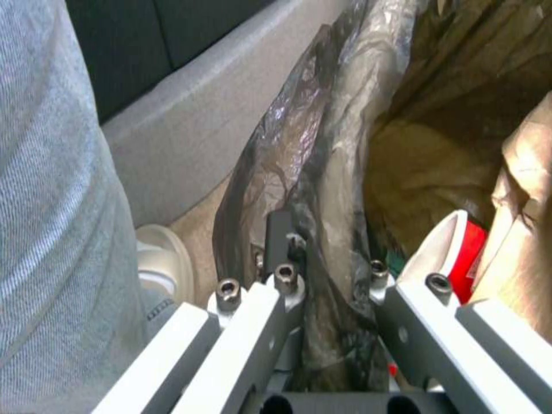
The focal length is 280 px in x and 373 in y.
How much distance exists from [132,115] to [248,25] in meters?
0.23

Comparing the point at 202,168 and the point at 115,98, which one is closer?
the point at 115,98

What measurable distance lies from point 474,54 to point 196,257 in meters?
0.44

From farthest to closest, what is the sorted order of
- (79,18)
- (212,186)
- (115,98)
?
1. (212,186)
2. (115,98)
3. (79,18)

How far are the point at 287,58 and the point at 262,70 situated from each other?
8.8cm

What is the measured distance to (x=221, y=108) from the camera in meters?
0.48

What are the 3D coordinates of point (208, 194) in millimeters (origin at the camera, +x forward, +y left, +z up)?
(547, 131, 21)

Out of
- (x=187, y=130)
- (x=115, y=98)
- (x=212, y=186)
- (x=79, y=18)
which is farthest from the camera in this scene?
(x=212, y=186)

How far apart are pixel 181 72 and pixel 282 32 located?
22.3 centimetres

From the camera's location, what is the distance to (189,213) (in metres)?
0.53

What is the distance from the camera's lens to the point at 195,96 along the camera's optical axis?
16.91 inches

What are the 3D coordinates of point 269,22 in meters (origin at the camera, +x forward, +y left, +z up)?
(0.510, 0.010, 0.254)

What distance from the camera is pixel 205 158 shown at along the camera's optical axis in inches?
19.66

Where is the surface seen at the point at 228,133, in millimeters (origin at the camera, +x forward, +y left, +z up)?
(517, 87, 104)

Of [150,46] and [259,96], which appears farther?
[259,96]

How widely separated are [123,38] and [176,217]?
0.24 metres

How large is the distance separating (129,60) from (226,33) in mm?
171

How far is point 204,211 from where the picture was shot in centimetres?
53.5

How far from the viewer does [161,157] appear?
433mm

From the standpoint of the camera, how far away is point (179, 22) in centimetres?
39.1

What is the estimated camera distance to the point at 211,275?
0.48 m

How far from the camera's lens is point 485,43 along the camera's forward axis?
0.581 ft
